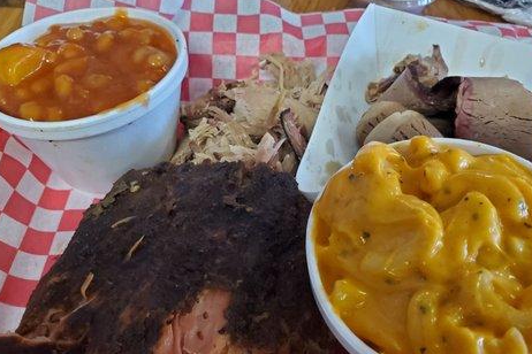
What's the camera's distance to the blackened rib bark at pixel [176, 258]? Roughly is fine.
31 centimeters
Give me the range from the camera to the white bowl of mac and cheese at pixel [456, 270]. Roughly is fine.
27 centimeters
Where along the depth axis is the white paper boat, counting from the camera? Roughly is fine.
41 centimeters
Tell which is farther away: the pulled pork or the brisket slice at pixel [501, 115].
the pulled pork
